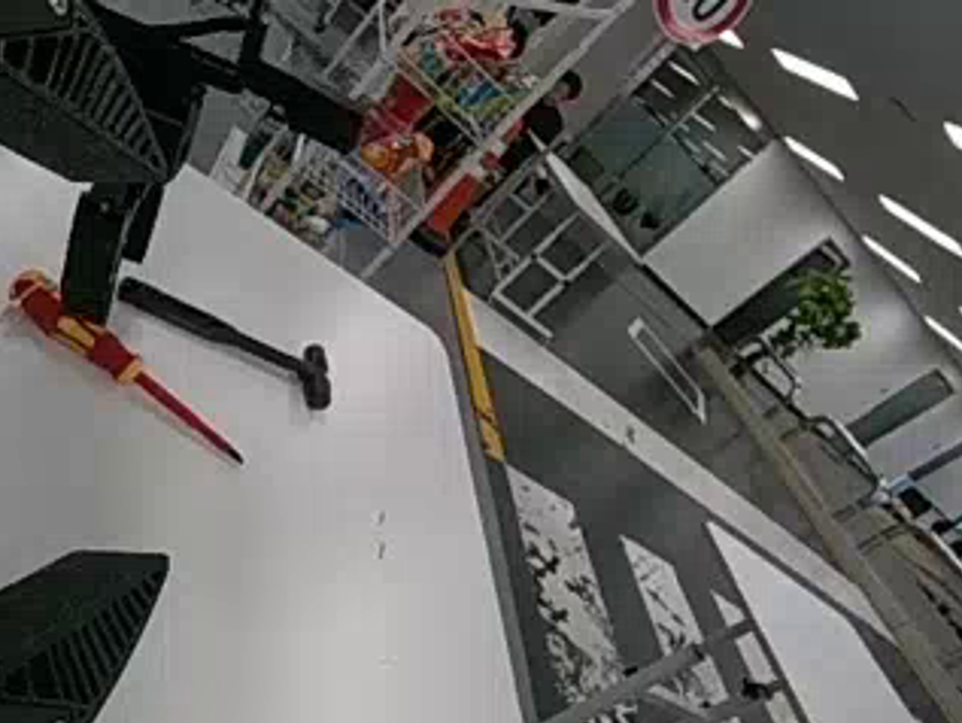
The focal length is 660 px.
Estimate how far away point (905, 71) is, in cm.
438.0
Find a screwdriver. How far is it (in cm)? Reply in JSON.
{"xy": [34, 293], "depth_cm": 44.1}
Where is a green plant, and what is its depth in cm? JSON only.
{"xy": [823, 326], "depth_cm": 693.4}
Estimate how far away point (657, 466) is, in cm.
383.6
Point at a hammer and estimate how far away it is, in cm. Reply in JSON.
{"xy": [141, 296], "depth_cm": 53.5}
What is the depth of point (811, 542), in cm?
537.4
